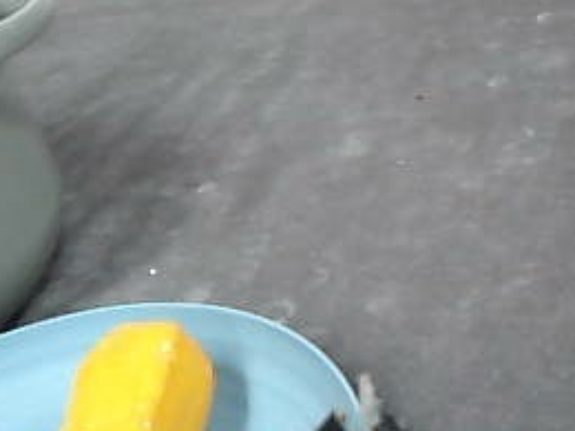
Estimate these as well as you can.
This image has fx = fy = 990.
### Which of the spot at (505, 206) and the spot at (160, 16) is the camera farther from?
Measured from the camera, the farther of the spot at (505, 206) and the spot at (160, 16) is the spot at (160, 16).

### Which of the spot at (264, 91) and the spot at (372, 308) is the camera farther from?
Measured from the camera, the farther of the spot at (264, 91) and the spot at (372, 308) is the spot at (264, 91).

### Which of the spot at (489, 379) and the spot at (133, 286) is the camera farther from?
Measured from the camera, the farther of the spot at (489, 379) and the spot at (133, 286) is the spot at (133, 286).

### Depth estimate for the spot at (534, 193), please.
Seen from the camera, the spot at (534, 193) lies at a depth of 40.8cm.

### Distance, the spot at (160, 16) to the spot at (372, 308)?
The real-world distance between the spot at (160, 16) and the spot at (372, 308) is approximately 42.8cm.

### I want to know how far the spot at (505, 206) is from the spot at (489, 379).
The spot at (489, 379) lies at a distance from the spot at (505, 206) of about 10.6cm.

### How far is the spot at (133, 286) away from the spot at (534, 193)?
Taking depth into account, the spot at (133, 286) and the spot at (534, 193) are 17.2cm apart.

